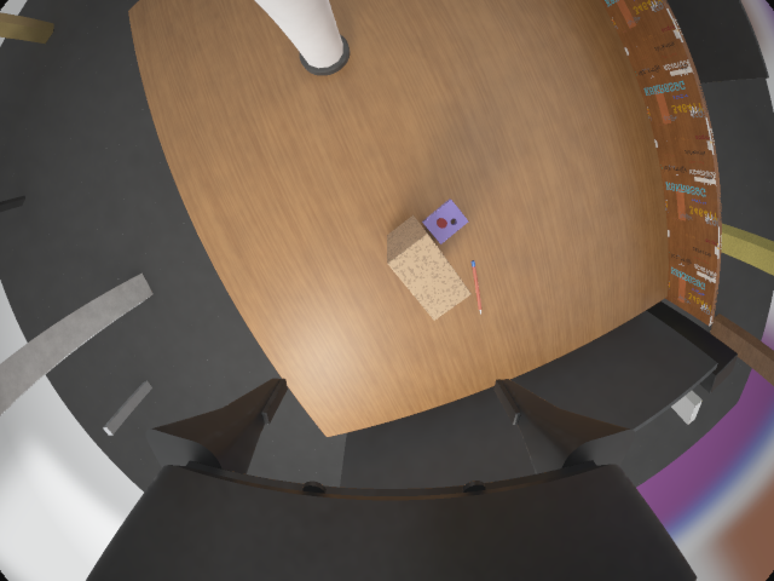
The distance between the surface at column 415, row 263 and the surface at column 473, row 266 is 233 millimetres.
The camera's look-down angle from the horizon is 69 degrees.
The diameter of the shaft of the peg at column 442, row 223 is 17 millimetres.
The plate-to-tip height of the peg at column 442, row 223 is 14 millimetres.
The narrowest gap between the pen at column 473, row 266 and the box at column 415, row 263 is 52 millimetres.
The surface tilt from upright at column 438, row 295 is 90 degrees.
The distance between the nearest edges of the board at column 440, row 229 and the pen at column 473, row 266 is 67 millimetres.
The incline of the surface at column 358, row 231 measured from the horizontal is 0 degrees.
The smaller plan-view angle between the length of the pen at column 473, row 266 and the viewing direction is 14 degrees.
